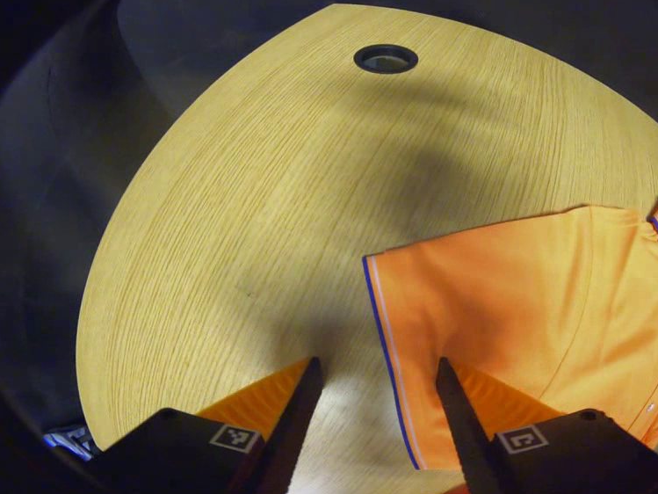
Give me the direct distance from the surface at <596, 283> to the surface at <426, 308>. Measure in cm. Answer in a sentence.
The distance from the surface at <596, 283> to the surface at <426, 308> is 12.7 cm.
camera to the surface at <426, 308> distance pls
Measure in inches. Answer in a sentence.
Looking through the camera, the surface at <426, 308> is about 5.8 in away.
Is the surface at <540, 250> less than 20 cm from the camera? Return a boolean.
true
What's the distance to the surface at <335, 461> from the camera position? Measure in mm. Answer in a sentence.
The distance from the camera to the surface at <335, 461> is 138 mm.
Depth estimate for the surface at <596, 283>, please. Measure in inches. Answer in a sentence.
The surface at <596, 283> is at a depth of 4.9 in.
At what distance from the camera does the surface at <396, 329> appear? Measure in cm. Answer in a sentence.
The surface at <396, 329> has a depth from the camera of 14.8 cm.
